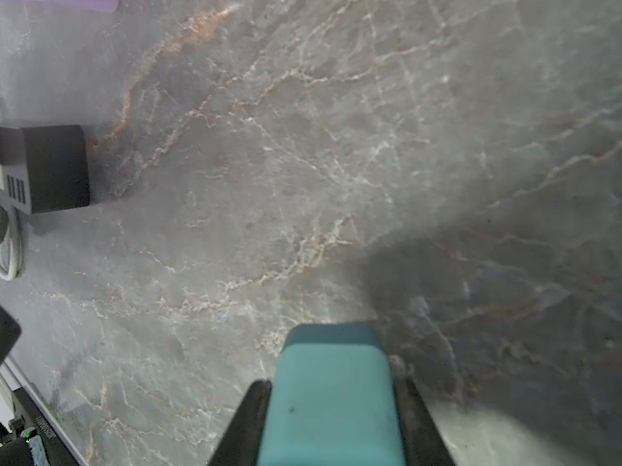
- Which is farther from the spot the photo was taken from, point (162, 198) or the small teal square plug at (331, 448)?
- Point (162, 198)
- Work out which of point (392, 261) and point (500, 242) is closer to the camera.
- Point (500, 242)
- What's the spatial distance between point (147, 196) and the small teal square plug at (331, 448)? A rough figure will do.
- 7 inches
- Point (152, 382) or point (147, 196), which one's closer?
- Point (147, 196)
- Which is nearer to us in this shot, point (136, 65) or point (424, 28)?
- Point (424, 28)
